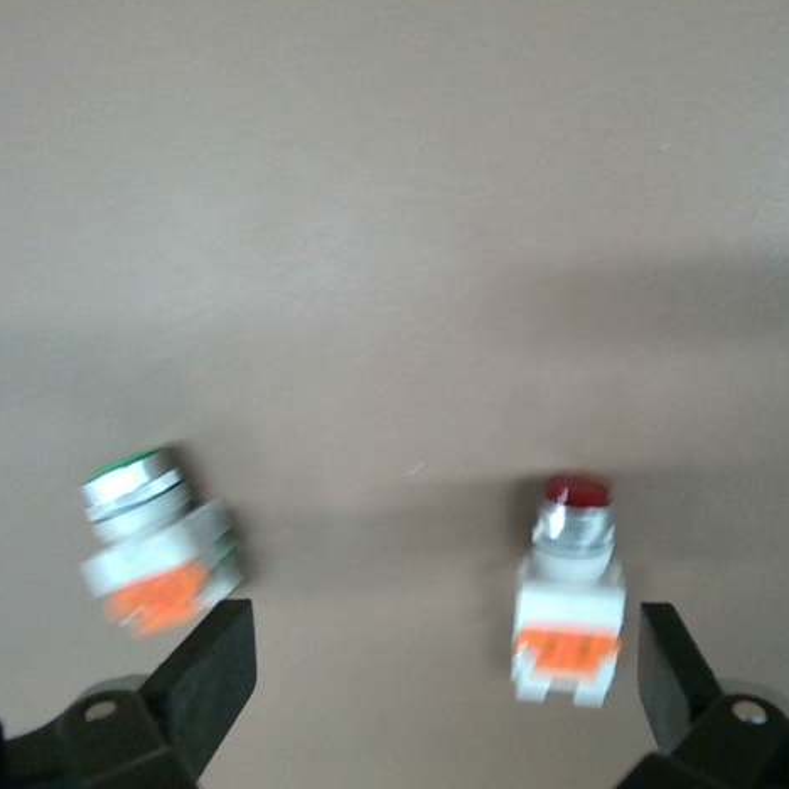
Let's figure out how wide the red button at (572, 595) is. [cm] Leave out the unit.
3.8
Estimate the physical length of the red button at (572, 595) from the picture. [cm] Leave out the unit.
7.7
